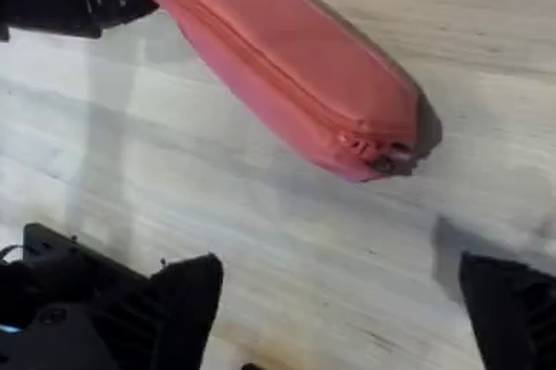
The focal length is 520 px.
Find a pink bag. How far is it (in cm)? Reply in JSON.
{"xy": [323, 89], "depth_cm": 29.7}
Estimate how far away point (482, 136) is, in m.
0.334
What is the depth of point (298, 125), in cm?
30.5
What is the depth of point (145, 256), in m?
0.512
